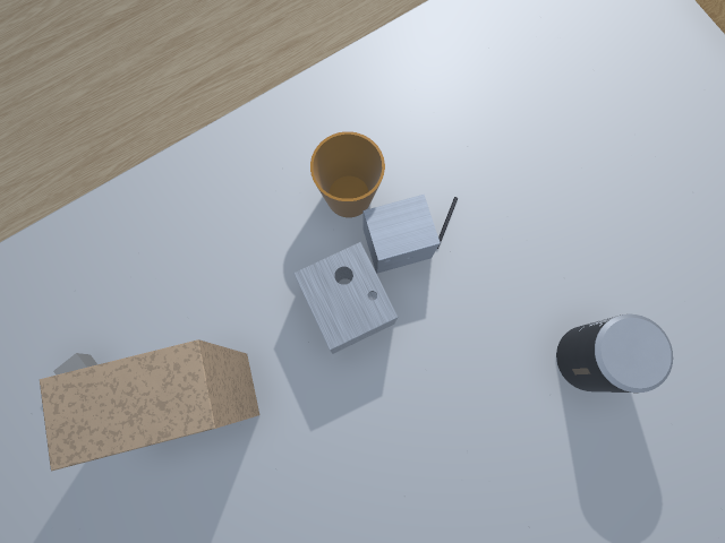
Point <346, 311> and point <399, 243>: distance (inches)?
4
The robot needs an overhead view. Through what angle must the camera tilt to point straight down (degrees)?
12
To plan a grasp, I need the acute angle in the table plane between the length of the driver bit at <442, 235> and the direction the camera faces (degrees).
20
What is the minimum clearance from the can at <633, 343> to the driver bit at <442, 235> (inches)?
7
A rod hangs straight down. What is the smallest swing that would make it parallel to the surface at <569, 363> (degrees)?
0
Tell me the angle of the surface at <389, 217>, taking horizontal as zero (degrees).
0
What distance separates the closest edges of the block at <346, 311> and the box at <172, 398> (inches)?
3
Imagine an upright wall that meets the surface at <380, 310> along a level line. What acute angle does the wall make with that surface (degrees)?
90
